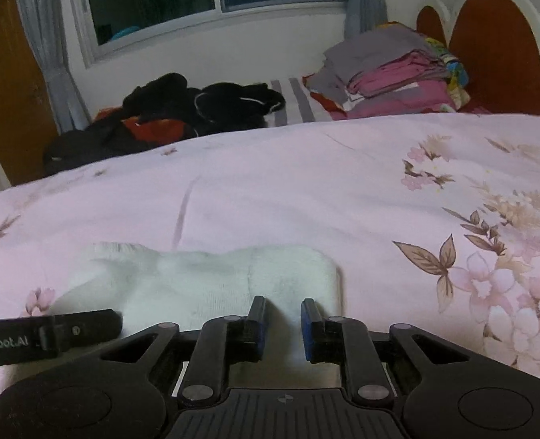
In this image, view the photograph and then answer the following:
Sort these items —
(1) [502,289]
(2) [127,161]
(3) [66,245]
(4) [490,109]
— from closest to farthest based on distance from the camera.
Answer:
(1) [502,289], (3) [66,245], (2) [127,161], (4) [490,109]

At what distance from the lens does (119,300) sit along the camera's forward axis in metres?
0.158

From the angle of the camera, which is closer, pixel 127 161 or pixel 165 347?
pixel 165 347

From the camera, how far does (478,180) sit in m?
0.246

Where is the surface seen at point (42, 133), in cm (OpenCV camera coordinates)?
(-167.1, -64.7, 164.5)

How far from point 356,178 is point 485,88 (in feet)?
3.810

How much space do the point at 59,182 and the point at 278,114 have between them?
93.5cm

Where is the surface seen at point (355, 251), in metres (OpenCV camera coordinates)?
(0.061, 0.023, 0.209)

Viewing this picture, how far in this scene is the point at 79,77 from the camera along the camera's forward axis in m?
1.500

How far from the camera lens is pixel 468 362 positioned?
57mm

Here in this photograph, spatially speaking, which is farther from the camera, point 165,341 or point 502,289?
point 502,289

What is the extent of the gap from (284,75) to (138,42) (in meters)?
0.940

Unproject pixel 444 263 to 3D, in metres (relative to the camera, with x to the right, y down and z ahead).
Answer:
(0.125, 0.031, 0.187)

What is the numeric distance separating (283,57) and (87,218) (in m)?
1.641

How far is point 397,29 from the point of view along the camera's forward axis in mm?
1154

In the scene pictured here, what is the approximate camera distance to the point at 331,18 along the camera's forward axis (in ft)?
4.730

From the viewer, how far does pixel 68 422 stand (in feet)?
0.122

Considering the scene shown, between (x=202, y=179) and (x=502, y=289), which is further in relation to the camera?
(x=202, y=179)

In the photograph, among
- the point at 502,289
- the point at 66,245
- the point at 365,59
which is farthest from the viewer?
the point at 365,59

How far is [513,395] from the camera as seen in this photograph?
0.040 metres

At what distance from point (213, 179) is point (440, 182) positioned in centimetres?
22.5

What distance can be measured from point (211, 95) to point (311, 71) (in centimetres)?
86.4

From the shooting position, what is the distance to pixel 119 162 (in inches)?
15.26
